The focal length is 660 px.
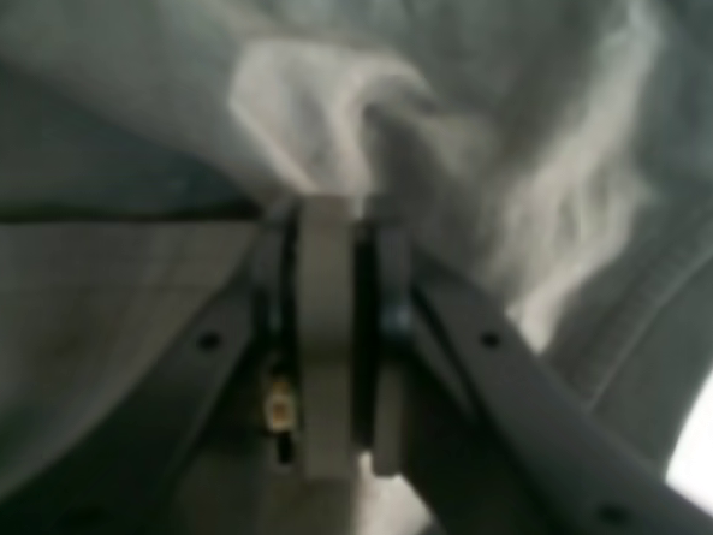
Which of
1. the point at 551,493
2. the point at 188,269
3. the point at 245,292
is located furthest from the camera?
the point at 188,269

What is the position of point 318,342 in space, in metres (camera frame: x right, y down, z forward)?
(-0.006, 0.011, 0.095)

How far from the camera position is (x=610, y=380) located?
152mm

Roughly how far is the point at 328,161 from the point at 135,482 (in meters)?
0.087

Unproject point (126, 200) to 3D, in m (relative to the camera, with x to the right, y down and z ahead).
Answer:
(-0.051, -0.015, 0.145)

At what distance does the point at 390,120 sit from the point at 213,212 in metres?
0.043

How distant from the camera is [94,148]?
6.00 inches

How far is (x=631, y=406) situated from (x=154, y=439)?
0.121 metres

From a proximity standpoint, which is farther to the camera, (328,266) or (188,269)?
(188,269)

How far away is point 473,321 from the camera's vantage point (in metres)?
0.086

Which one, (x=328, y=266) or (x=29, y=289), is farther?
(x=29, y=289)

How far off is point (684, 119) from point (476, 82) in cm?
5.0

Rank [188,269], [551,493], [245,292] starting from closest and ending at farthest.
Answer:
[551,493]
[245,292]
[188,269]

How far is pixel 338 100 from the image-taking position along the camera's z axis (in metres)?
0.135

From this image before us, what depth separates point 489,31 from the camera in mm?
159

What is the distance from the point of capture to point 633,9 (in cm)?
15.7

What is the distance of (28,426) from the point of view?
141 millimetres

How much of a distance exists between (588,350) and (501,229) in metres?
0.037

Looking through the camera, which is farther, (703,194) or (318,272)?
(703,194)

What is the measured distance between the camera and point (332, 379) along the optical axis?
9.7 centimetres

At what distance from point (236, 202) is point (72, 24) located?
4.9cm

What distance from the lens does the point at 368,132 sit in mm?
139

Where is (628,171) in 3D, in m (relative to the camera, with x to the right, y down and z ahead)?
(0.064, -0.023, 0.156)
